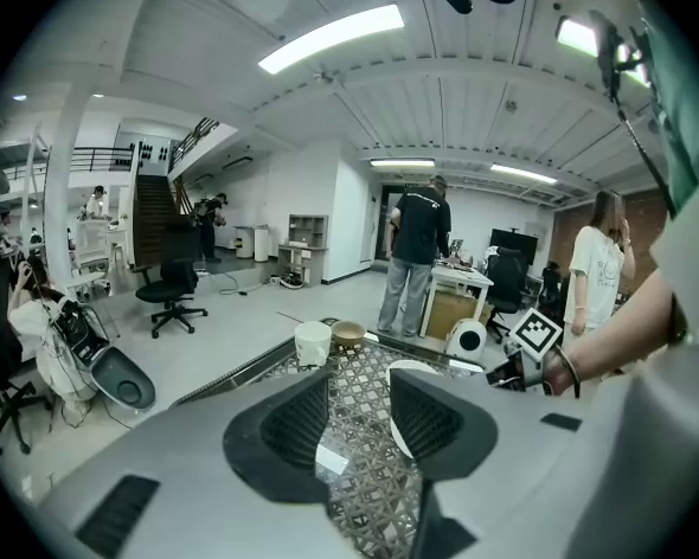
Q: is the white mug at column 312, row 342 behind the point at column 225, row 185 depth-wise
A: No.
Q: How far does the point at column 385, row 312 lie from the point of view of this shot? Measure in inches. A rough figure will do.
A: About 66 in.
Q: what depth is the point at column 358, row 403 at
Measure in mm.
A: About 365 mm.
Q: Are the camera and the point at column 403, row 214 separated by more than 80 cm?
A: Yes.
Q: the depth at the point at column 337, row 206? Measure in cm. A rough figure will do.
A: About 321 cm.
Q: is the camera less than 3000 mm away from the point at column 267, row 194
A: No.
